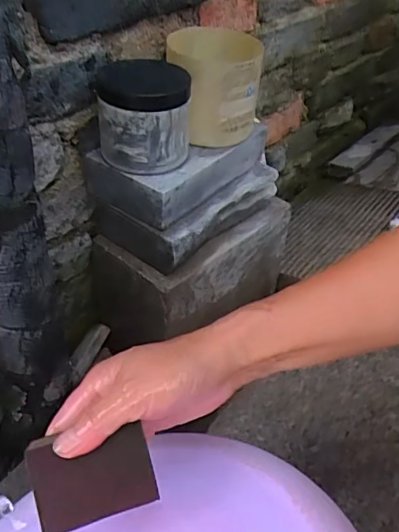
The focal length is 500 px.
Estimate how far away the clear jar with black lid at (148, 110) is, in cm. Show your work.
Edges: (142, 59), (142, 174)
Actual size ~ 11.7 cm
Size in pixels = 174 - 59 = 115 px
Depth = focal length * actual size / size in pixels = 500 * 11.7 / 115 = 50.9 cm
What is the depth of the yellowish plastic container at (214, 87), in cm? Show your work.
Edges: (213, 27), (213, 148)
Actual size ~ 13.2 cm
Size in pixels = 148 - 27 = 121 px
Depth = focal length * actual size / size in pixels = 500 * 13.2 / 121 = 54.5 cm
